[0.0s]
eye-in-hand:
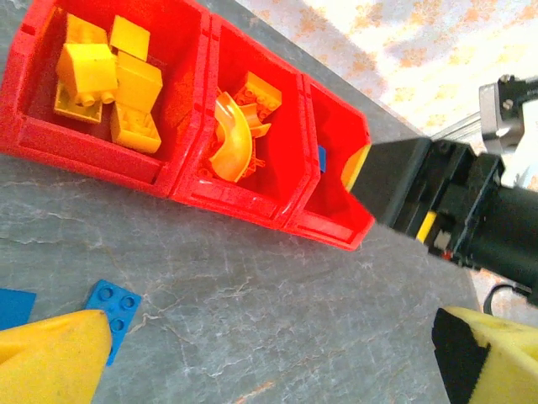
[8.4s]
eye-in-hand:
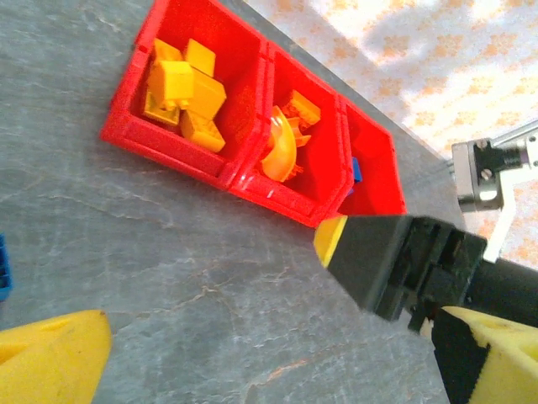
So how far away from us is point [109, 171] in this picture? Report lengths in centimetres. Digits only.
28.3

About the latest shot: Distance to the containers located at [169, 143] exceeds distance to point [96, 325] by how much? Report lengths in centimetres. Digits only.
19.4

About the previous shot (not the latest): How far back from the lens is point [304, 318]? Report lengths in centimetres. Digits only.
35.5

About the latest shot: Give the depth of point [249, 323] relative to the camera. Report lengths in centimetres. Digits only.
31.6

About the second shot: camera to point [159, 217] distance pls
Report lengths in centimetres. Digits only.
29.8

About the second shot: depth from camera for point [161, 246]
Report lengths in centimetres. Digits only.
28.9

